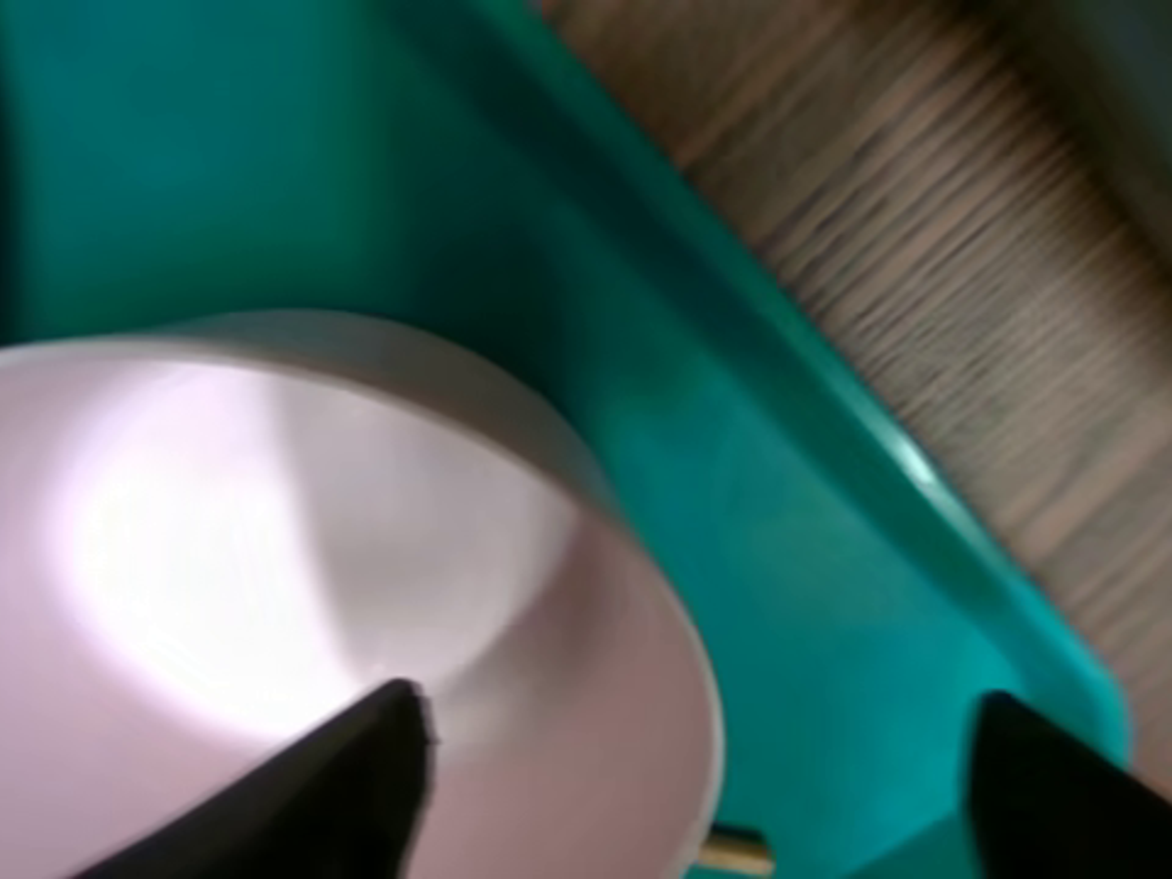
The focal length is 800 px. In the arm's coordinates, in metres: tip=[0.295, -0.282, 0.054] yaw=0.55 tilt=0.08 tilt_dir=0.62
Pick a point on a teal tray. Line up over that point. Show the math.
Teal tray: at (369, 157)
Where the gripper would land: (670, 489)
Gap right in the image ≈ -0.044 m
Gap up in the image ≈ 0.059 m
Image right, in the arm's axes = (cos(yaw), sin(yaw)) = (cos(0.55), sin(0.55)) = (0.853, 0.523)
Image up, in the arm's axes = (-sin(yaw), cos(yaw)) = (-0.523, 0.853)
Move = gap right × image right + gap up × image up = -0.044 × (0.853, 0.523) + 0.059 × (-0.523, 0.853) = (-0.068, 0.027) m
Target = tip + move = (0.295, -0.282) + (-0.068, 0.027) = (0.227, -0.255) m
Distance to move = √((-0.068)² + 0.027²) = 0.073 m
Lined up already (within 0.02 m)? 0.073 ≥ 0.02, so no
